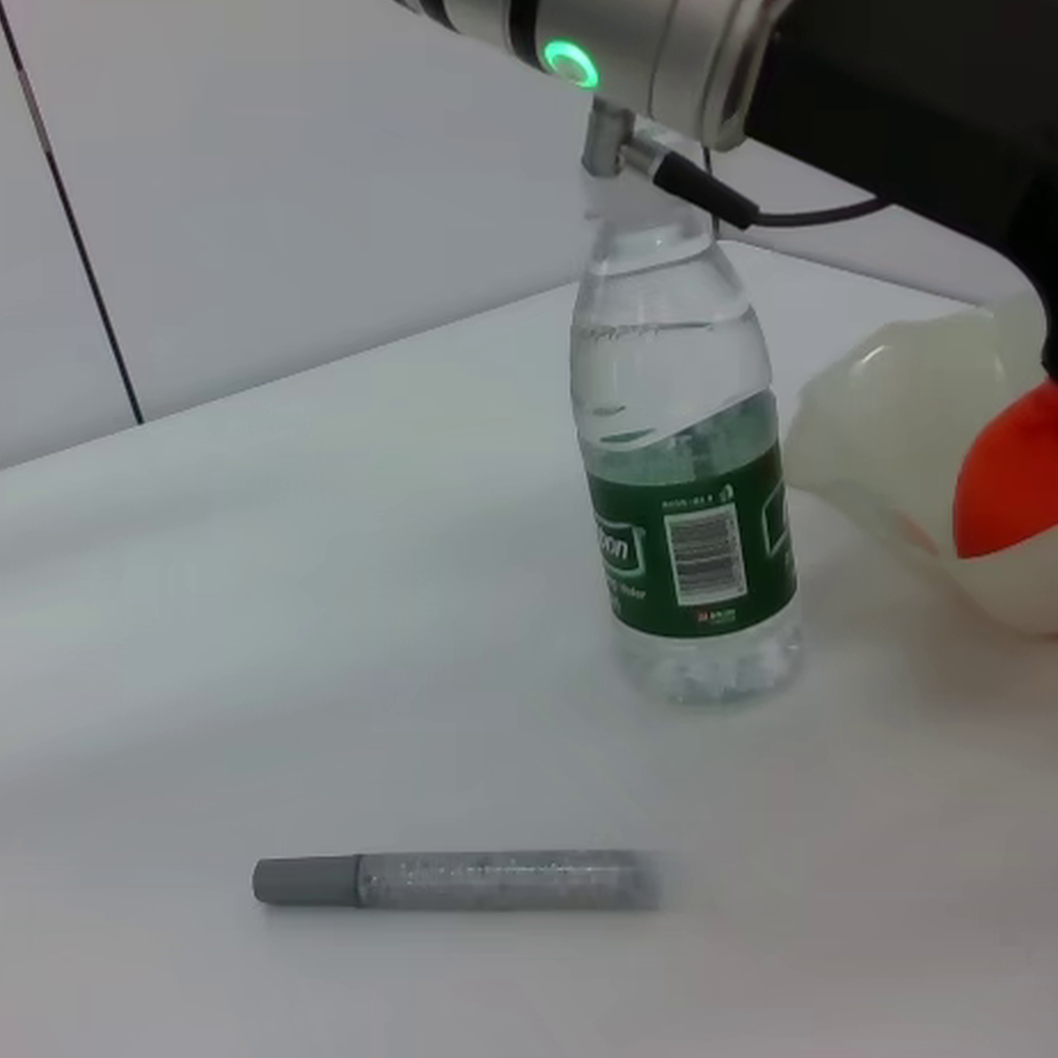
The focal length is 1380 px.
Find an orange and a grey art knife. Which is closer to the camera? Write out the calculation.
Orange: pixel (1033, 511), depth ≈ 42.6 cm
Grey art knife: pixel (461, 878), depth ≈ 37.9 cm
Comparison: 37.9 < 42.6
Answer: grey art knife
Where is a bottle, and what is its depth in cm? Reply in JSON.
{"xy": [681, 511], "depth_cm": 40.9}
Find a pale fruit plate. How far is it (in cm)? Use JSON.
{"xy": [885, 431], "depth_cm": 52.0}
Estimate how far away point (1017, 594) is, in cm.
40.4
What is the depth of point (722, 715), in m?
0.438
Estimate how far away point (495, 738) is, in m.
0.455
